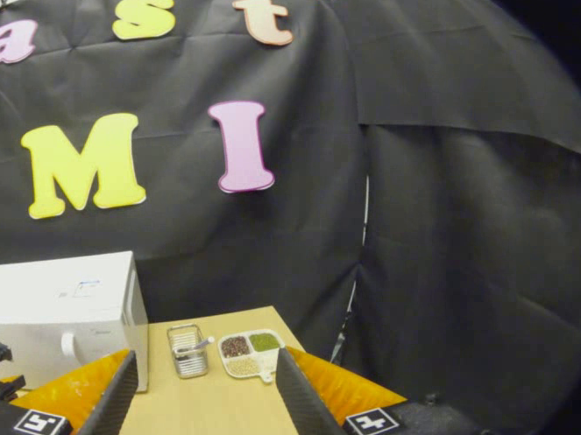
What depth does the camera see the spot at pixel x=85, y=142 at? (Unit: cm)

roughly 62 cm

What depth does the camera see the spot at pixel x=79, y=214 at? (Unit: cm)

roughly 64 cm

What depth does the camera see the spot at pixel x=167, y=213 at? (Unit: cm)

roughly 76 cm

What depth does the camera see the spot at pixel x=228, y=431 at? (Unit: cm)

roughly 36 cm

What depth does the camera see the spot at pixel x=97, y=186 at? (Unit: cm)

roughly 66 cm

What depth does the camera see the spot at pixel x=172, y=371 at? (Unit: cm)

roughly 50 cm

